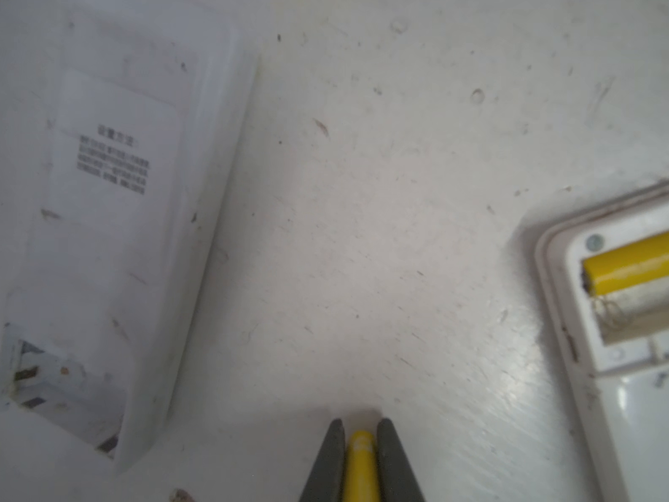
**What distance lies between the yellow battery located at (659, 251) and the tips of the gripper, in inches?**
I estimate 3.8 in.

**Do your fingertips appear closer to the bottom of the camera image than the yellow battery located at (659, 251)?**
Yes.

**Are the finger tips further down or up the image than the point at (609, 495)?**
In the image, the finger tips appear further up.

